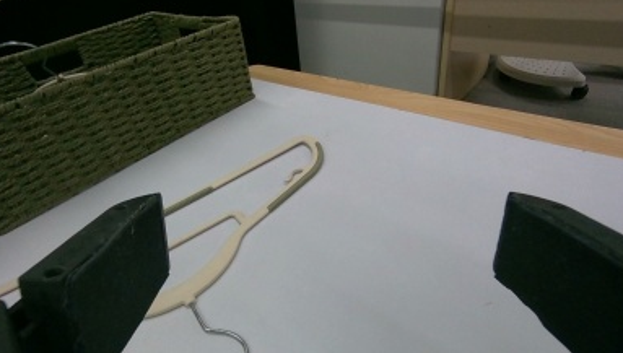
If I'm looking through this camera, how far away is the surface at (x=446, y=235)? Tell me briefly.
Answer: About 28.9 cm from the camera.
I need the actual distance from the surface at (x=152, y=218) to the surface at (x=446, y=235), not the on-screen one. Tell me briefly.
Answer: Roughly 25.7 cm in a straight line.
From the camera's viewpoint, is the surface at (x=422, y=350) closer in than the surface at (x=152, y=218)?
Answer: No
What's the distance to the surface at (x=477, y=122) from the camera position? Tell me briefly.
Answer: Roughly 44.9 cm from the viewpoint.
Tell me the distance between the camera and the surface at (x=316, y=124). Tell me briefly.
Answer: Around 46.6 cm.
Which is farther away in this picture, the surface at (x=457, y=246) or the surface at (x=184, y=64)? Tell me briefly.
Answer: Farther: the surface at (x=184, y=64)
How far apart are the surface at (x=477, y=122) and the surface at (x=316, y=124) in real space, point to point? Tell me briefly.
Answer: roughly 20.1 cm
